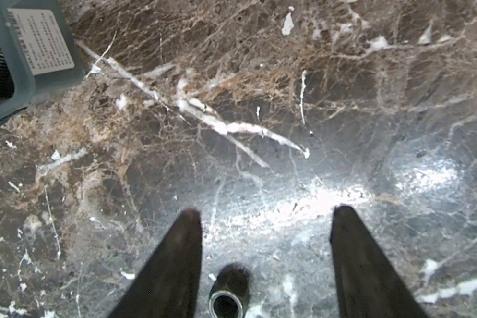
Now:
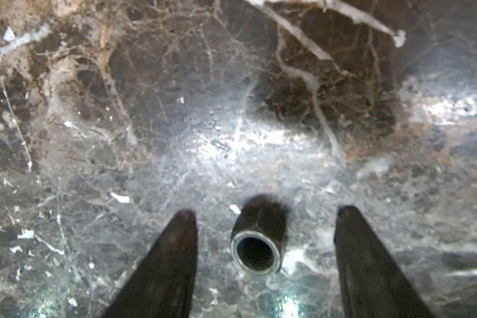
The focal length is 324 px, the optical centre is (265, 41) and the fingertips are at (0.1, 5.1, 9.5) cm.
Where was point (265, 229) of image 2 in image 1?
[232, 288]
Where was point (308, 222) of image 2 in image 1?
[262, 282]
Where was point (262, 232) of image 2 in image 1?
[230, 290]
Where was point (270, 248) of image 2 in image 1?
[236, 302]
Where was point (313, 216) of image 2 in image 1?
[265, 277]
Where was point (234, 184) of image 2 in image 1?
[211, 257]
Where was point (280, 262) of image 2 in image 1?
[244, 314]
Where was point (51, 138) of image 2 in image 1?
[78, 231]
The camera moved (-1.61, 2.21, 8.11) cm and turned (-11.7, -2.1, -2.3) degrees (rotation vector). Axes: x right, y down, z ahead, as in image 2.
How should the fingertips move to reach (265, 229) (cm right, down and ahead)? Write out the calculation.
Match in image 1: (232, 288)
Lens distortion: small, but non-square pixels can throw off triangulation
Depth by eye ≈ 12.5 cm
Right of the camera ≈ 0.0 cm
Down from the camera ≈ 6.8 cm
Offset = (right, down, depth) - fingertips = (0.0, 6.8, 12.5) - (0.1, 5.1, 9.5) = (-0.1, 1.7, 3.0) cm
Between the fingers? no
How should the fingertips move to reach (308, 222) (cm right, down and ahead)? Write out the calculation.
Match in image 1: (262, 282)
Lens distortion: small
With the camera's turn undone = (262, 282) rotated by (11.7, 2.1, 2.3) degrees = (266, 192)
Disparity in x = 266 - 308 = -42 px
Pixels from centre = 266 - 265 = 1 px
Depth = (focal length * move right - pixels from centre * move ahead) / disparity = (324 * (-1.61) - 1 * 8.11) / (-42) = (-521.64 - 8.11) / (-42) = -529.75 / (-42) = 12.6 cm
Right of the camera ≈ 1.6 cm
Down from the camera ≈ 6.5 cm
Offset = (right, down, depth) - fingertips = (1.6, 6.5, 12.6) - (0.1, 5.1, 9.5) = (1.5, 1.4, 3.1) cm
Between the fingers? no
